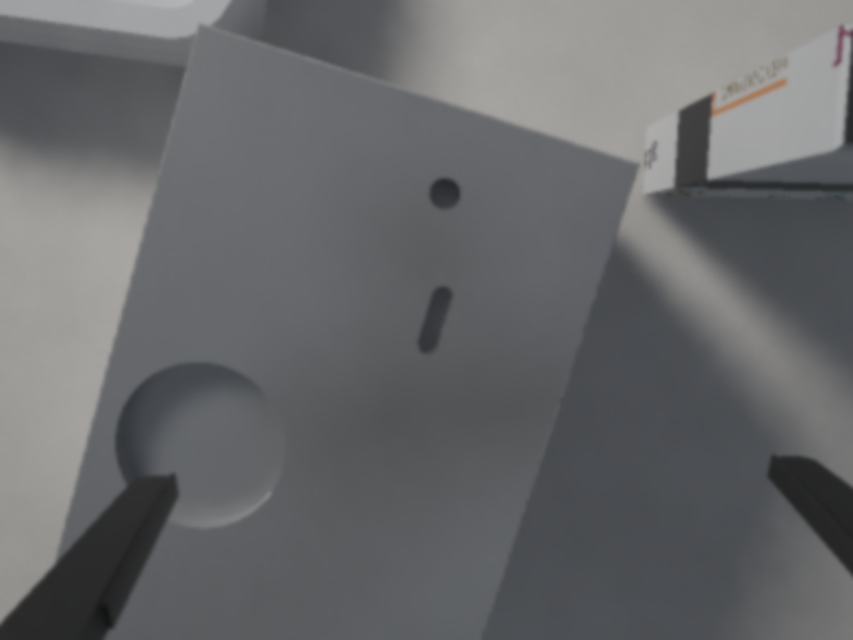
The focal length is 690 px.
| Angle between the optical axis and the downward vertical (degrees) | 6 deg |
